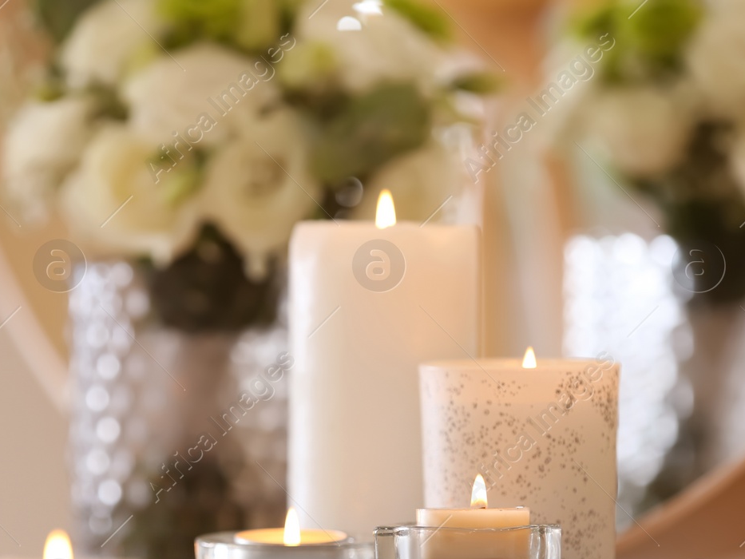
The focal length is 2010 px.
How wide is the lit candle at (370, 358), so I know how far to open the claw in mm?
about 68 mm
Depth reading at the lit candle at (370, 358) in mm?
about 746 mm
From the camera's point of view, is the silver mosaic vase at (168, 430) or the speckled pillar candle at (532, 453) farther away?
the silver mosaic vase
